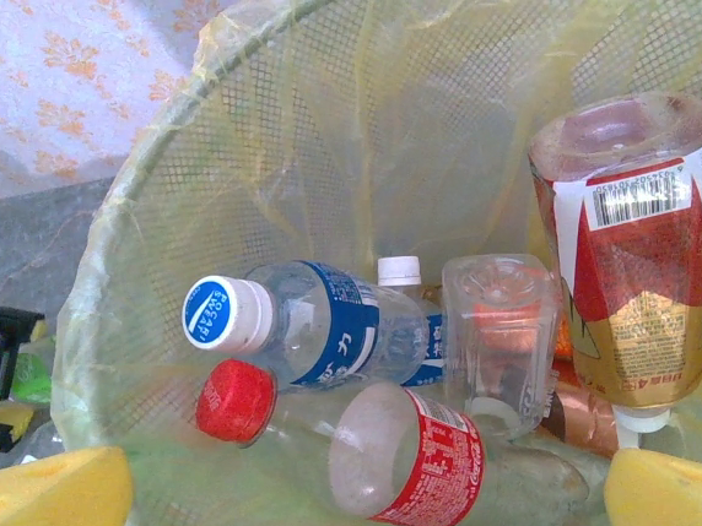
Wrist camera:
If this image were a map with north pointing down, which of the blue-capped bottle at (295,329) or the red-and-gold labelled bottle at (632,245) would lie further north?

the blue-capped bottle

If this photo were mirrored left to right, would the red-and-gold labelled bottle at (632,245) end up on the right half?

no

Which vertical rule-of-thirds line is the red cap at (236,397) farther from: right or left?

right

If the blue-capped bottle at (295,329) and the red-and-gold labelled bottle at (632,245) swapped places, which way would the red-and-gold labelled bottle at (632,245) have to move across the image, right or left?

left

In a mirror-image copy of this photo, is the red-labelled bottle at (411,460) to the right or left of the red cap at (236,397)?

left

